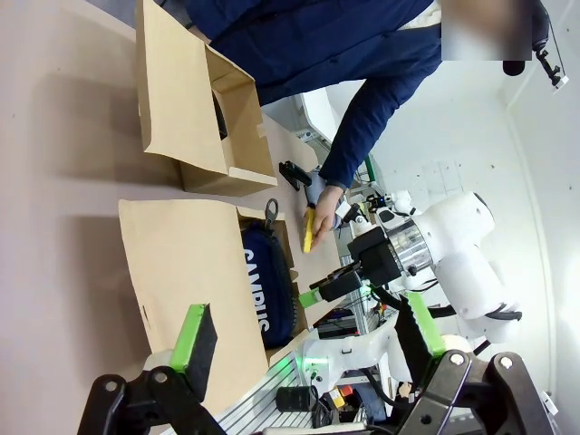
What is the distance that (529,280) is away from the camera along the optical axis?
2.890 m

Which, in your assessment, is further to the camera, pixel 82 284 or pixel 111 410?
pixel 82 284

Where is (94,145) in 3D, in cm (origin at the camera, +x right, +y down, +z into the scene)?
(-24.2, -9.5, 35.0)

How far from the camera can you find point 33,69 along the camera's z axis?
0.876 ft

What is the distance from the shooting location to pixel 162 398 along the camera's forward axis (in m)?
0.083

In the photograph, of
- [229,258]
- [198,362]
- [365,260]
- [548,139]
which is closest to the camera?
[198,362]

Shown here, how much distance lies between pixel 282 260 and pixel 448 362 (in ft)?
1.570

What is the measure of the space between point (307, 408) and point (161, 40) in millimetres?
922

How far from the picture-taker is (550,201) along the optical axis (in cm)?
263.9

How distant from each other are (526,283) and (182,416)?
3900 mm

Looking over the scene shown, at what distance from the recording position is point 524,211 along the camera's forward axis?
2948 mm

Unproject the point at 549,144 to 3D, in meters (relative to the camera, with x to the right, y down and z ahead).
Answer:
(2.586, -0.774, 2.476)

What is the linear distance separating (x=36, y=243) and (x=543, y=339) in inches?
166.46

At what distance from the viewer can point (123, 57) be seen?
1.358ft

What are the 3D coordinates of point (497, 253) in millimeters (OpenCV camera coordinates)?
(2246, 334, 3048)

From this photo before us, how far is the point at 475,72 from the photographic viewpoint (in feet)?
8.961

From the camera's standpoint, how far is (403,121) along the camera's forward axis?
3414 mm

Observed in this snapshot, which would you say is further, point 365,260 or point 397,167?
point 397,167

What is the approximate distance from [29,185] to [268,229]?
38.9 cm

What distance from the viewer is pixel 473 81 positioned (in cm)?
285.7

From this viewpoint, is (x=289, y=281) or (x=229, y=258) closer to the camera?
(x=229, y=258)

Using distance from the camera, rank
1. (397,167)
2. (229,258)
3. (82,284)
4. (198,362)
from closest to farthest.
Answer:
(198,362) < (82,284) < (229,258) < (397,167)

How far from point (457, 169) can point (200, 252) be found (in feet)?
11.452
